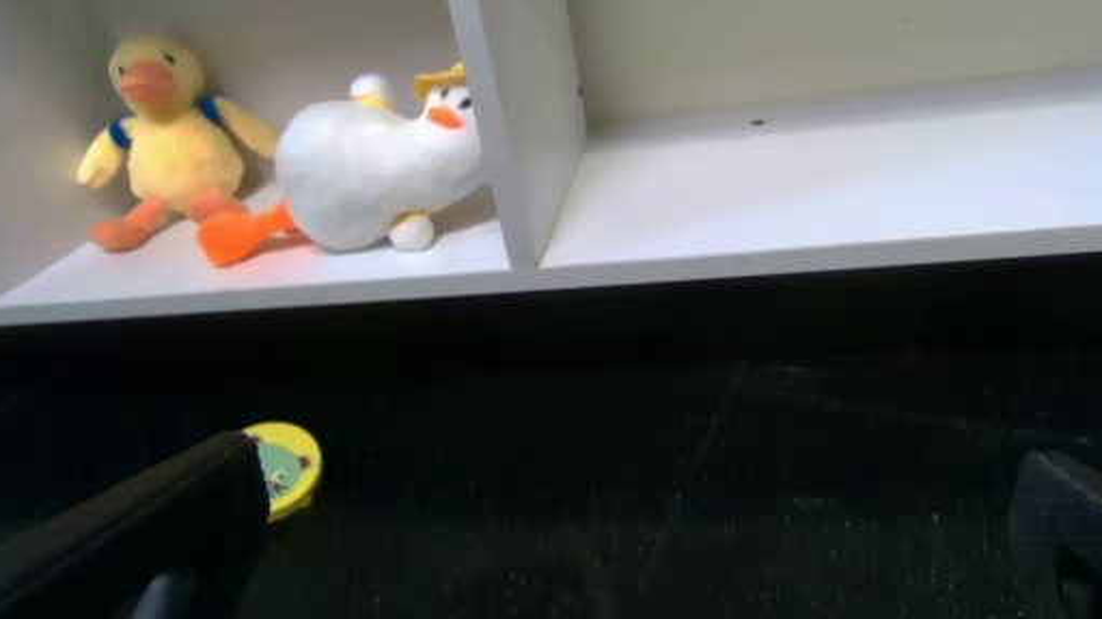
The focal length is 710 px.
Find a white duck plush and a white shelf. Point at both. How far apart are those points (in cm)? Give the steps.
White duck plush: at (369, 173), depth ≈ 34.3 cm
White shelf: at (507, 59), depth ≈ 30.1 cm
Difference in the image plane ≈ 8.5 cm
Depth difference = 34.3 - 30.1 = 4.2 cm
Distance = sqrt(difference in the image plane^2 + depth difference^2) = sqrt(8.5^2 + 4.2^2) = 9.5 cm
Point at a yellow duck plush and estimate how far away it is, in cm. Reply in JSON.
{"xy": [162, 147], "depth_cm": 42.3}
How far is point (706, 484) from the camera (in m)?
0.312
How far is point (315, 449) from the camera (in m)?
0.347
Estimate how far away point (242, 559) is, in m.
0.085
